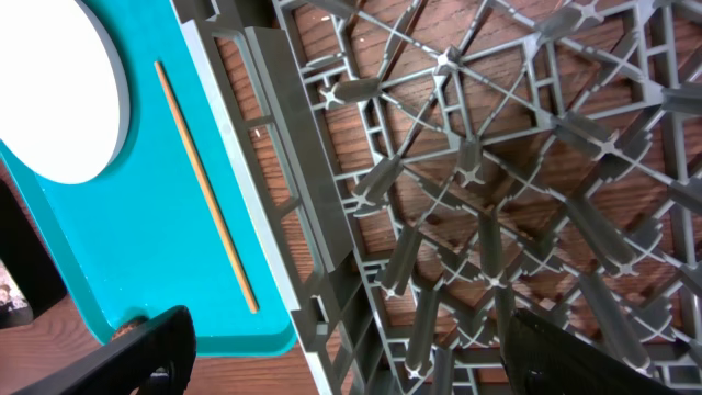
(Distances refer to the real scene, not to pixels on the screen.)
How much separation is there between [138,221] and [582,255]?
1.288 feet

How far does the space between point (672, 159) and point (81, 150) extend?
470 millimetres

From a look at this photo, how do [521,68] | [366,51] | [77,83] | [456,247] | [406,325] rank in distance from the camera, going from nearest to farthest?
[521,68] < [366,51] < [456,247] < [406,325] < [77,83]

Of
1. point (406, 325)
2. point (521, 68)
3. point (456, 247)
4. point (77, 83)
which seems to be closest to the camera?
point (521, 68)

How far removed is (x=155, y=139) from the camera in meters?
0.32

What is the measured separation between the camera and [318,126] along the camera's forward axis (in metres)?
0.25

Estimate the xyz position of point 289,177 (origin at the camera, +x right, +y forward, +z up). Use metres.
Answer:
(-0.036, 0.217, 0.011)

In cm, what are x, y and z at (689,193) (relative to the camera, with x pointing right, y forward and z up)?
(18.2, 18.8, 0.1)

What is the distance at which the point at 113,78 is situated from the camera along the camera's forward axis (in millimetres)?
296

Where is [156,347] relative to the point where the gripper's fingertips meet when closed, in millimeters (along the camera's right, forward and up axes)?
(-42, -17, 2)

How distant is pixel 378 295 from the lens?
11.48 inches

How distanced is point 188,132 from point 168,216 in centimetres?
9.4

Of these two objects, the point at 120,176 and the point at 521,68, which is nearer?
the point at 521,68

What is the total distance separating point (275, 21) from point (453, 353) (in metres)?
0.28

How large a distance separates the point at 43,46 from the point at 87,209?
164 mm

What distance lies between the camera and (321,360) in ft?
0.69

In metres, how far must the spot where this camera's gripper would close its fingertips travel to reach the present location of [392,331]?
0.22

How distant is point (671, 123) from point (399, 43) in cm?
15.5

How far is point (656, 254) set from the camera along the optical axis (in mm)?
209

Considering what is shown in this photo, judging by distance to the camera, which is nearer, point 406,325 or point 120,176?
point 406,325

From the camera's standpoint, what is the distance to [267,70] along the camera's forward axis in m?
0.20

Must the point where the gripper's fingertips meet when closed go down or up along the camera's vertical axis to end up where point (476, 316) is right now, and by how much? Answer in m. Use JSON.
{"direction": "down", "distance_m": 0.054}

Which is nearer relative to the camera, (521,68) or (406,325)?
(521,68)

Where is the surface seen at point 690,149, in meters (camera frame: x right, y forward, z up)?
(0.189, 0.195, 0.026)

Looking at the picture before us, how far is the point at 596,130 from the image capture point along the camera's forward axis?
0.15 m

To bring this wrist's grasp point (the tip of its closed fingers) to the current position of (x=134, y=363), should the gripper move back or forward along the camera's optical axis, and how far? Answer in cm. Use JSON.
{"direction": "back", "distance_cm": 2.4}

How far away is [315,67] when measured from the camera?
234 mm
